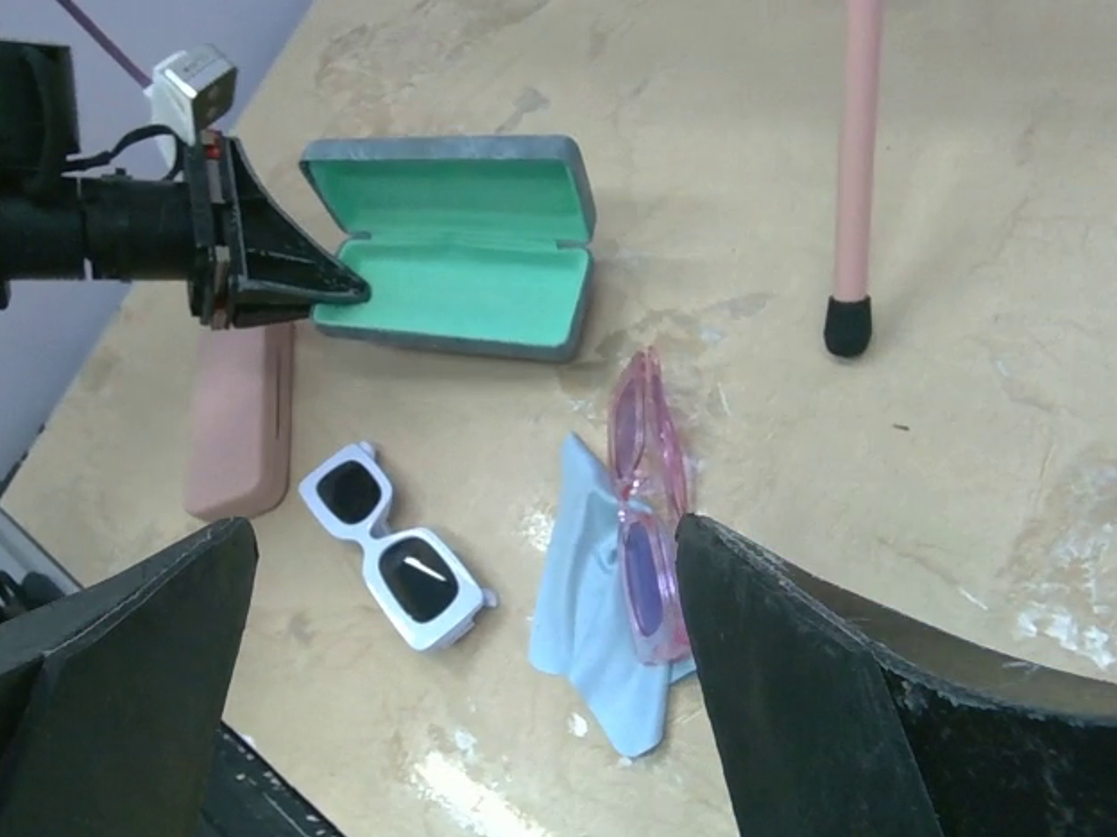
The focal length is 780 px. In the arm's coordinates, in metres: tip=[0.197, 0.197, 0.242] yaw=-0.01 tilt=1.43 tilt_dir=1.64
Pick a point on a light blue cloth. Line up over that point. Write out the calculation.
Light blue cloth: at (580, 634)
Spot straight below the gripper: (752, 772)
Error right in the image ~ -0.064 m
Error up in the image ~ 0.067 m
Image right, in the arm's axes = (cos(yaw), sin(yaw)) = (cos(-0.01), sin(-0.01)) = (1.000, -0.010)
Image up, in the arm's axes = (-sin(yaw), cos(yaw)) = (0.010, 1.000)
Move = error right * image right + error up * image up = -0.064 * (1.000, -0.010) + 0.067 * (0.010, 1.000) = (-0.063, 0.068) m
Goal = tip + move = (0.197, 0.197) + (-0.063, 0.068) = (0.134, 0.265) m
Distance to move = sqrt((-0.063)**2 + 0.068**2) = 0.093 m
Lined up before moving (within 0.02 m)? 0.093 >= 0.02, so no
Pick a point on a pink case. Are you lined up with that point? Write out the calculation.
Pink case: at (242, 383)
Spot straight below the gripper: (752, 772)
Error right in the image ~ -0.274 m
Error up in the image ~ 0.269 m
Image right, in the arm's axes = (cos(yaw), sin(yaw)) = (cos(-0.01), sin(-0.01)) = (1.000, -0.010)
Image up, in the arm's axes = (-sin(yaw), cos(yaw)) = (0.010, 1.000)
Move = error right * image right + error up * image up = -0.274 * (1.000, -0.010) + 0.269 * (0.010, 1.000) = (-0.271, 0.272) m
Goal = tip + move = (0.197, 0.197) + (-0.271, 0.272) = (-0.074, 0.469) m
Distance to move = sqrt((-0.271)**2 + 0.272**2) = 0.384 m
Lined up (within 0.02 m)? 0.384 >= 0.02, so no
